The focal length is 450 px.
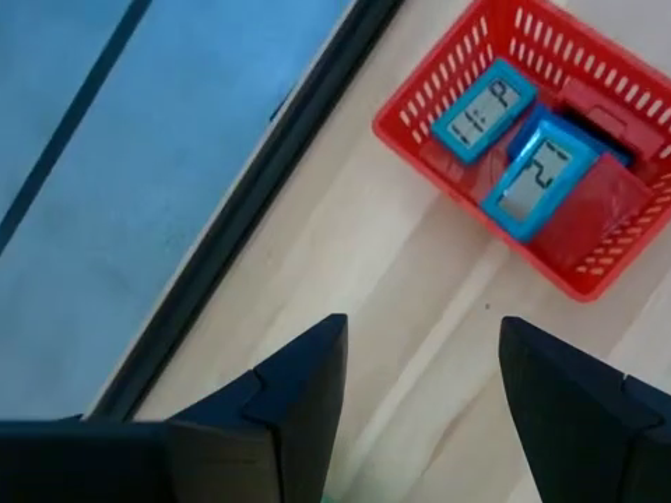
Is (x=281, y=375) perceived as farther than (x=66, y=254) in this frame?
No

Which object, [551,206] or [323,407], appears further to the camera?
[551,206]

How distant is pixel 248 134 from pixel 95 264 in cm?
62.9

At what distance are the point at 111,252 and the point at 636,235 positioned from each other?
1495 millimetres

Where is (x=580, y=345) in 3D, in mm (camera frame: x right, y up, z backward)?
(147, -57, -257)

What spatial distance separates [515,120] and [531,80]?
0.030m

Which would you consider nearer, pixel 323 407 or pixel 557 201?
pixel 323 407

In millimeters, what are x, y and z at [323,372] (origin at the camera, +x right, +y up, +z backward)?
(-2, -21, -81)

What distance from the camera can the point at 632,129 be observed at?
0.752 ft

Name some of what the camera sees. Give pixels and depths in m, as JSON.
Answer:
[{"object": "red basket", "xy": [656, 210], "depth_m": 0.211}]

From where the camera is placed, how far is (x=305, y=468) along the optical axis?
7.2 centimetres

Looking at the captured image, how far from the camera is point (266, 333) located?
32.7 centimetres

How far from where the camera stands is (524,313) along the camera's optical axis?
0.886 ft

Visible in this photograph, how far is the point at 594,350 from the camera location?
0.254m

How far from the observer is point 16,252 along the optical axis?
1.586 metres

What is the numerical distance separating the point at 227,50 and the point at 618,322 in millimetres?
1408

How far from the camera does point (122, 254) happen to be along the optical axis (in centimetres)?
143.6

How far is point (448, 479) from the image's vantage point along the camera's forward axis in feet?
0.899
